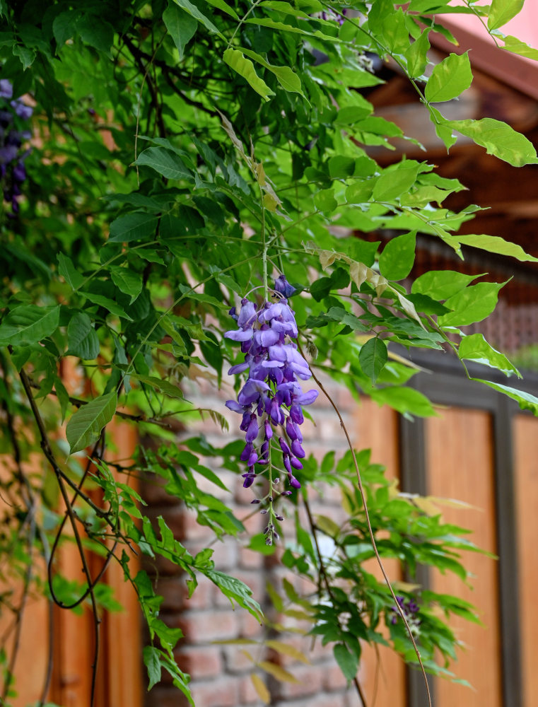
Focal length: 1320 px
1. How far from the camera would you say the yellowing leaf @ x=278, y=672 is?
About 1.46 meters.
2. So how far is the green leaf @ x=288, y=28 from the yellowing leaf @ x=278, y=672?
About 0.77 meters.
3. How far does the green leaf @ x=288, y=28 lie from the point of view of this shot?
About 0.96 meters.
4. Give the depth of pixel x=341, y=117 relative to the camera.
About 1.21 meters.
